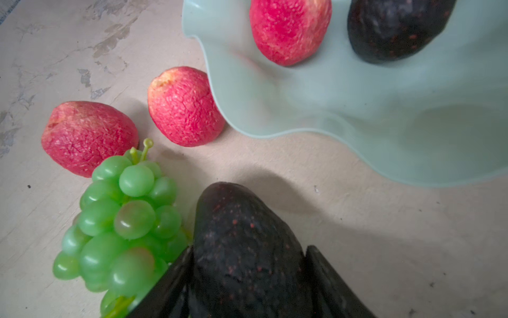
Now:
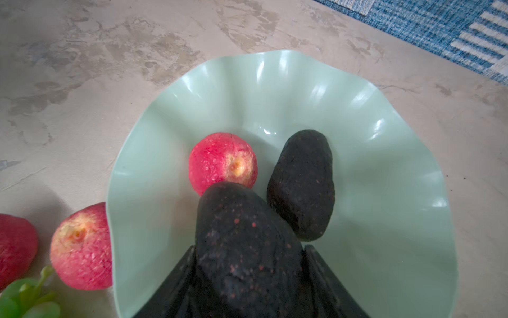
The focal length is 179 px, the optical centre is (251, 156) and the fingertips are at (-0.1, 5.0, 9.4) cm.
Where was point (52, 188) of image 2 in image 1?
[137, 98]
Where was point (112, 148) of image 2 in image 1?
[175, 56]
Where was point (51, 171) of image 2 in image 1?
[133, 87]
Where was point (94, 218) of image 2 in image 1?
[176, 68]
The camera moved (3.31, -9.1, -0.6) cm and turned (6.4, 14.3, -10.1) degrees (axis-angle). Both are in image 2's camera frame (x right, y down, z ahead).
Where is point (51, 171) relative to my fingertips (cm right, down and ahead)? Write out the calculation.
Same point in image 1: (133, 87)
Lens distortion: small
Corrected for the turn = (133, 87) rotated by (-6.4, -14.3, 10.1) degrees = (80, 70)
Shift in y = 70 - 171 = -101 px
Pixels from centre = 70 - 156 = -86 px
Depth = (focal length * move down - pixels from centre * move ahead) / shift = (179 * (-9.1) - (-86) * (-0.6)) / (-101) = (-1628.9 - 51.6) / (-101) = -1680.5 / (-101) = 16.6 cm
Right of the camera ~ -18.7 cm
Down from the camera ~ 1.3 cm
From the fingertips = (right, down, depth) - fingertips = (-18.7, 1.3, 16.6) - (-0.1, 5.0, 9.4) = (-18.6, -3.7, 7.2) cm
Would closing now pinch that exact spot? no
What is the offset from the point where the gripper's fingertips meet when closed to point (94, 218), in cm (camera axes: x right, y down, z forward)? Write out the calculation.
Same point in image 1: (176, 68)
Lens distortion: small
Corrected for the turn = (176, 68) rotated by (-6.4, -14.3, 10.1) degrees = (140, 65)
Shift in y = 65 - 218 = -153 px
Pixels from centre = 65 - 156 = -91 px
Depth = (focal length * move down - pixels from centre * move ahead) / shift = (179 * (-9.1) - (-91) * (-0.6)) / (-153) = (-1628.9 - 54.6) / (-153) = -1683.5 / (-153) = 11.0 cm
Right of the camera ~ -9.7 cm
Down from the camera ~ 3.6 cm
From the fingertips = (right, down, depth) - fingertips = (-9.7, 3.6, 11.0) - (-0.1, 5.0, 9.4) = (-9.6, -1.4, 1.6) cm
Would closing now pinch that exact spot? no
